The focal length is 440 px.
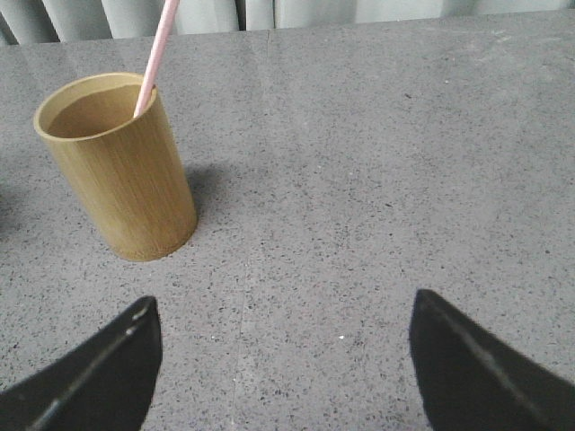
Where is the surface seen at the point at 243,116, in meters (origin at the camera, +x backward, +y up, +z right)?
(-0.497, 0.100, -0.046)

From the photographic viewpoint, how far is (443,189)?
15.56 inches

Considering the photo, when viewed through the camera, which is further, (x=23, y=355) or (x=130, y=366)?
(x=23, y=355)

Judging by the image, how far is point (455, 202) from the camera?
1.257 ft

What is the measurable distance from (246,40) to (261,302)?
421 mm

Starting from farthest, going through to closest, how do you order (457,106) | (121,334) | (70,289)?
(457,106) → (70,289) → (121,334)

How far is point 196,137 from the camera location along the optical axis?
476mm

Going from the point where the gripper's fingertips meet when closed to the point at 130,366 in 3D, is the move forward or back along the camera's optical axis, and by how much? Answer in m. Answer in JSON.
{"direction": "back", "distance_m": 0.025}

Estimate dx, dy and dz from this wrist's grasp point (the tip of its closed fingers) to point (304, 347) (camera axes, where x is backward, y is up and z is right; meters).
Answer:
(-0.186, -0.066, 0.010)

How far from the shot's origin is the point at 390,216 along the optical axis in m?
0.378

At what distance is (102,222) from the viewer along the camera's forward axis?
1.080ft

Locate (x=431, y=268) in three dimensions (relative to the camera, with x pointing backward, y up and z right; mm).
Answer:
(-338, -49, 112)

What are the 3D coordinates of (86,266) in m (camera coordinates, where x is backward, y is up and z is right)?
(-0.365, -0.050, -0.162)

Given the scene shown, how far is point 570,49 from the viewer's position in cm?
53.9

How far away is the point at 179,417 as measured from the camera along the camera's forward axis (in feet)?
0.910

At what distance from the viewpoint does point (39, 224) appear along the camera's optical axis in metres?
0.402

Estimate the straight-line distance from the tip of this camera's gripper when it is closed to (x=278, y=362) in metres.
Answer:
0.195

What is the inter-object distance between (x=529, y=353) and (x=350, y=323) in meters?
0.115

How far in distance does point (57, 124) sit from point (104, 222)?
75mm

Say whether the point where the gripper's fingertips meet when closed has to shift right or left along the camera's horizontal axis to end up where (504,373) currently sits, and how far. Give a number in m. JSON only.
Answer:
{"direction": "right", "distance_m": 0.034}

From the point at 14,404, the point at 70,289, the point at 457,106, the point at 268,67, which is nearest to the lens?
the point at 14,404

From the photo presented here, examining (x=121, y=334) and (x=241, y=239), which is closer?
(x=121, y=334)

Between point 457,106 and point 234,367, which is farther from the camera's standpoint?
point 457,106

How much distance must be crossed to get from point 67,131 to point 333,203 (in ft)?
0.717

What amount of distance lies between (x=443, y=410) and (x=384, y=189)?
31.6 cm

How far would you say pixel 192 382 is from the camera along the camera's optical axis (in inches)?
11.49

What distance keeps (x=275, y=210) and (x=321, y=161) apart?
0.077 metres
